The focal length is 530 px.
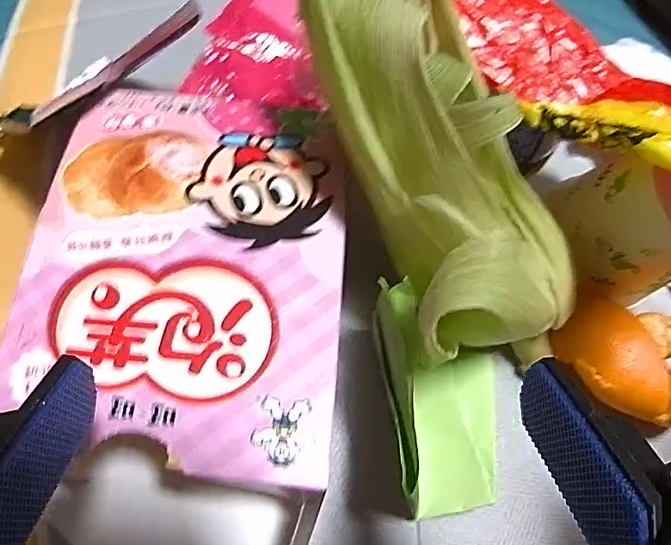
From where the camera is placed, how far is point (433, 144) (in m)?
0.154

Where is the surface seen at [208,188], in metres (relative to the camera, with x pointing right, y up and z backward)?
(-0.047, 0.031, -0.189)

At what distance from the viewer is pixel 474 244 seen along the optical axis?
5.76 inches

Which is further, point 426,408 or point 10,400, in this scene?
point 426,408

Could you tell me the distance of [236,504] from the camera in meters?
0.180

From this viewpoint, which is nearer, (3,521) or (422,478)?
(3,521)

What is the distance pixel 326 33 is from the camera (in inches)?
6.28

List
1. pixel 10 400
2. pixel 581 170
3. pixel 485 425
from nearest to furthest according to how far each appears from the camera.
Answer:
pixel 10 400
pixel 485 425
pixel 581 170

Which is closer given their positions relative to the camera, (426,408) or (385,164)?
(385,164)

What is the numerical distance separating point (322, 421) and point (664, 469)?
0.104 metres

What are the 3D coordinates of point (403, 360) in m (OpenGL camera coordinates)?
(0.022, -0.029, -0.171)

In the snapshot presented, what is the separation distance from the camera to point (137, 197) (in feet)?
0.603

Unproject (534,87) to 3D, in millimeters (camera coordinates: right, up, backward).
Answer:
(78, 70, -185)

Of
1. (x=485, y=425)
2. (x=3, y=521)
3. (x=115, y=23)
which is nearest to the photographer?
(x=3, y=521)

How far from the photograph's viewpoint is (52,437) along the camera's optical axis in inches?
3.47

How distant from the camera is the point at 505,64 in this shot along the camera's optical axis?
0.610 feet

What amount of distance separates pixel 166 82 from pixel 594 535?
1.009ft

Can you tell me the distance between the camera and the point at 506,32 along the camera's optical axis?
0.189m

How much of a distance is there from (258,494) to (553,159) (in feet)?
0.774

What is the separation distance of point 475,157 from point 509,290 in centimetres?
4.3

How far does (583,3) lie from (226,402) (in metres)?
0.450

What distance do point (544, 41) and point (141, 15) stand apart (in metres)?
0.283

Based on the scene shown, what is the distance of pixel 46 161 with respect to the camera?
25.5 cm
